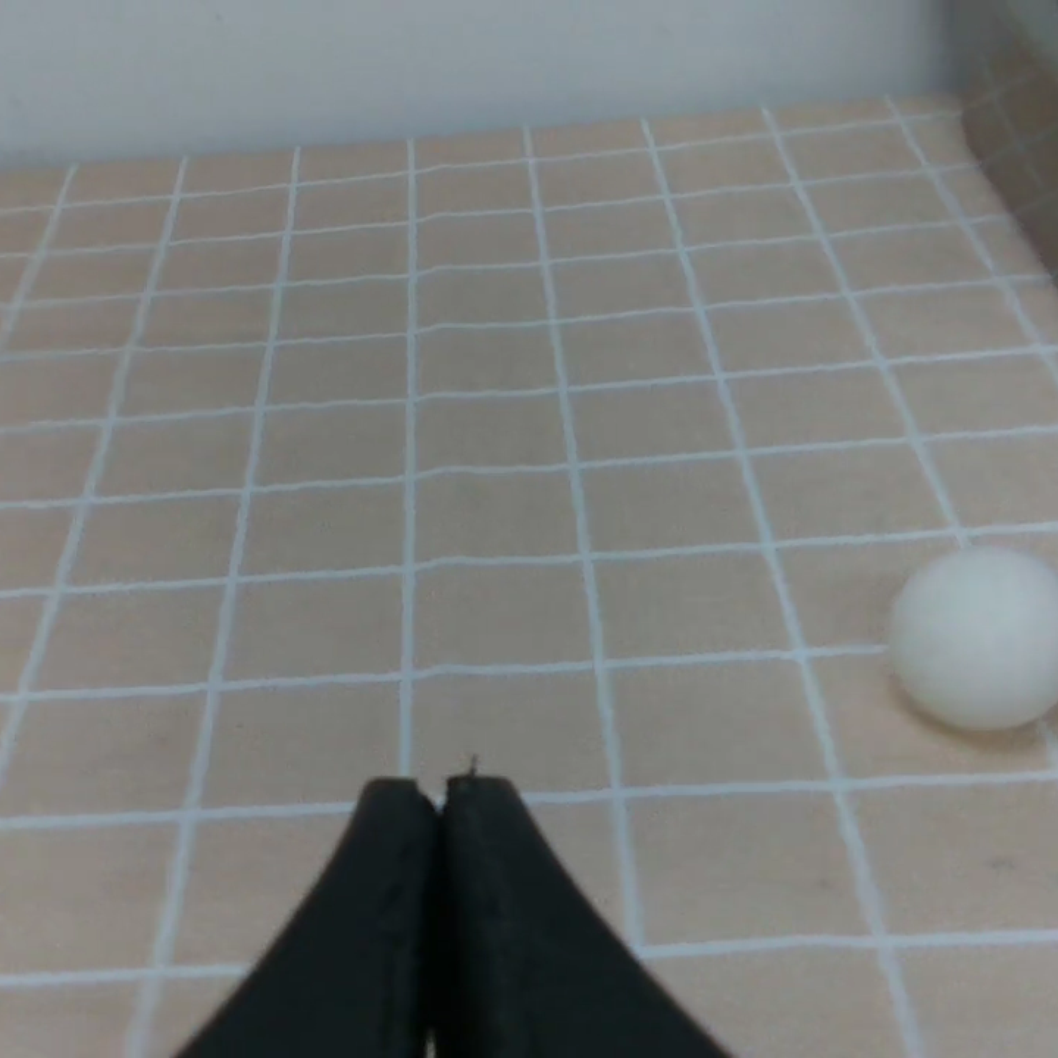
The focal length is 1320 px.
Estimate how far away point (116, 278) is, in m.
0.47
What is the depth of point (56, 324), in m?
0.45
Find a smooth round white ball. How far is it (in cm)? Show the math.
Location: (988, 637)
Opposite edges: (988, 547), (988, 729)
Size in the image = 729 − 547 = 182 px
Real size ≈ 3.8 cm
Depth = focal length × real size ÷ size in the image = 1320 × 3.8 ÷ 182 = 27.6 cm
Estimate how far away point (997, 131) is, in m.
0.45
